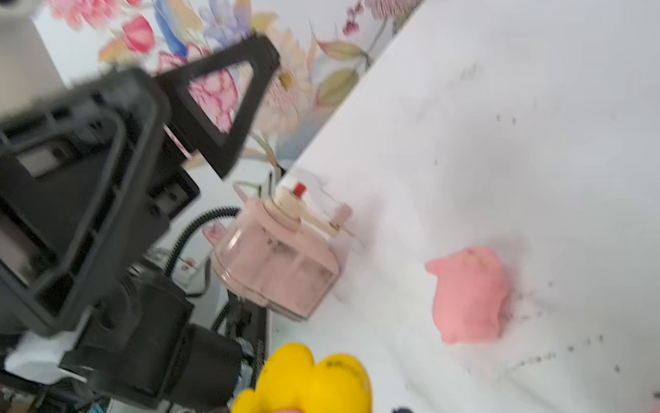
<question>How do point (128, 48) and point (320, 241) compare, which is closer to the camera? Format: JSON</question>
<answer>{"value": "point (320, 241)"}</answer>
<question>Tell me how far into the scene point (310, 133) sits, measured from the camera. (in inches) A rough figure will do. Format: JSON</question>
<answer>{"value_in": 23}</answer>
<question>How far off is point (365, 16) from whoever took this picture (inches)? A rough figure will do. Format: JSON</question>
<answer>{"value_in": 20}</answer>
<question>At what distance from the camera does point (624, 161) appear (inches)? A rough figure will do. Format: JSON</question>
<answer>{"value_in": 7}</answer>
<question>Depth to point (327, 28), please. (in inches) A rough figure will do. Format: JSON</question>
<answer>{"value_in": 20}</answer>
